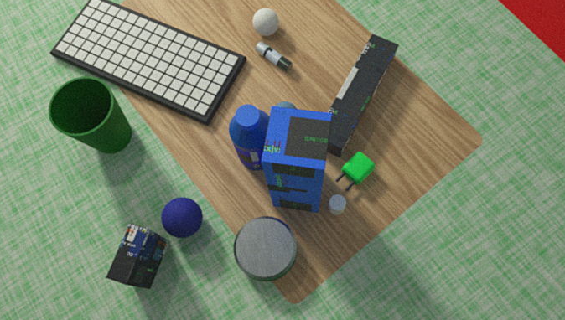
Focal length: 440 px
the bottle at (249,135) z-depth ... 557mm
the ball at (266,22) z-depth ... 697mm
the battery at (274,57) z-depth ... 699mm
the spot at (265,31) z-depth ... 706mm
